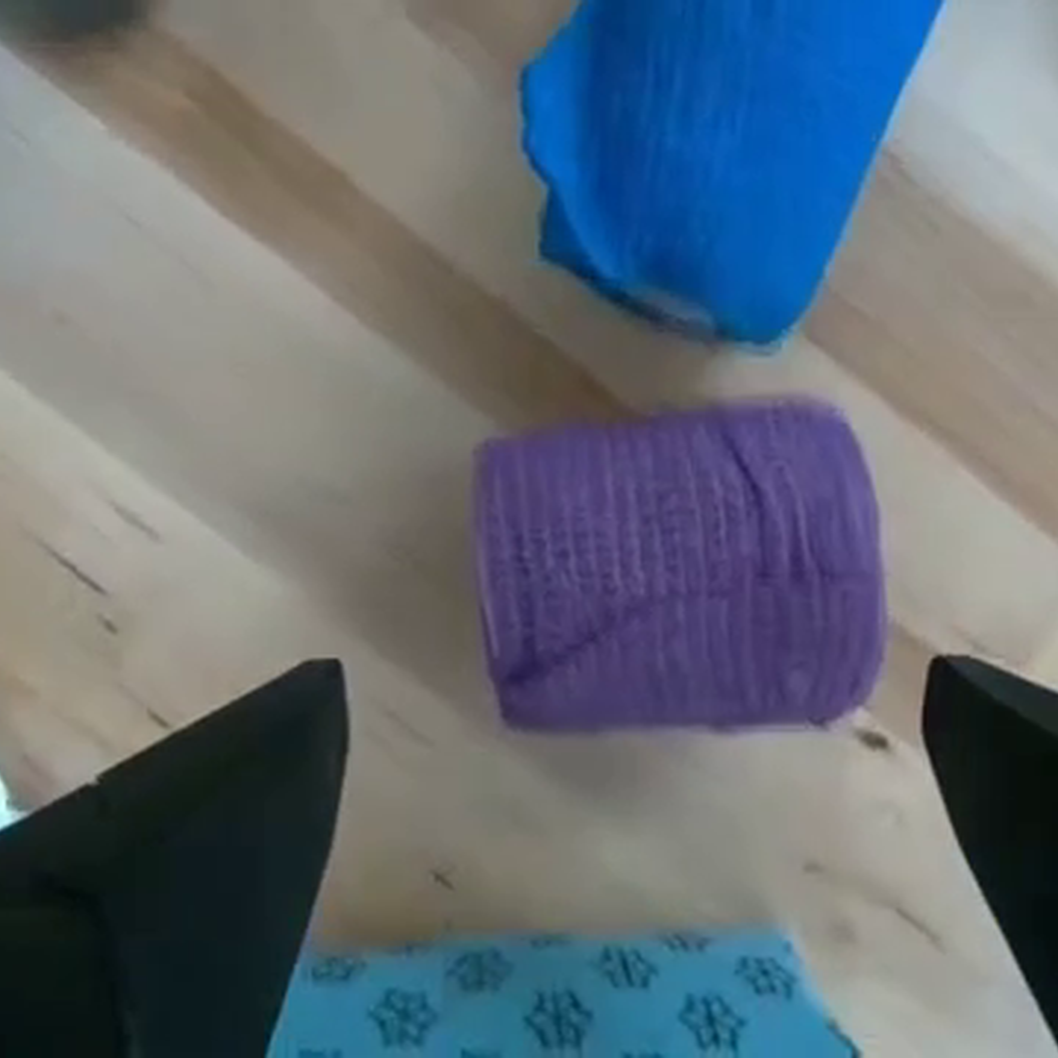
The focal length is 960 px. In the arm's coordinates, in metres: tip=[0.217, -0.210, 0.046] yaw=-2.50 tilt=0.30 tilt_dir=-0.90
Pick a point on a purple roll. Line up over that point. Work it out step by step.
Purple roll: at (674, 527)
Going straight down, the gripper lands at: (649, 674)
Offset right in the image ≈ 0.002 m
Offset up in the image ≈ 0.018 m
Image right, in the arm's axes = (cos(yaw), sin(yaw)) = (cos(-2.50), sin(-2.50)) = (-0.801, -0.598)
Image up, in the arm's axes = (-sin(yaw), cos(yaw)) = (0.598, -0.801)
Move = offset right * image right + offset up * image up = 0.002 * (-0.801, -0.598) + 0.018 * (0.598, -0.801) = (0.009, -0.016) m
Target = tip + move = (0.217, -0.210) + (0.009, -0.016) = (0.226, -0.226) m
Length of the move = sqrt(0.009^2 + (-0.016)^2) = 0.018 m
Already lined up (within 0.02 m)? 0.018 < 0.02, so yes
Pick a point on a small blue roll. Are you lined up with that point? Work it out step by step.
Small blue roll: at (706, 104)
Going straight down, the gripper lands at: (649, 674)
Offset right in the image ≈ 0.007 m
Offset up in the image ≈ 0.072 m
Image right, in the arm's axes = (cos(yaw), sin(yaw)) = (cos(-2.50), sin(-2.50)) = (-0.801, -0.598)
Image up, in the arm's axes = (-sin(yaw), cos(yaw)) = (0.598, -0.801)
Move = offset right * image right + offset up * image up = 0.007 * (-0.801, -0.598) + 0.072 * (0.598, -0.801) = (0.037, -0.062) m
Target = tip + move = (0.217, -0.210) + (0.037, -0.062) = (0.254, -0.272) m
Length of the move = sqrt(0.037^2 + (-0.062)^2) = 0.072 m
Lined up (within 0.02 m)? 0.072 >= 0.02, so no
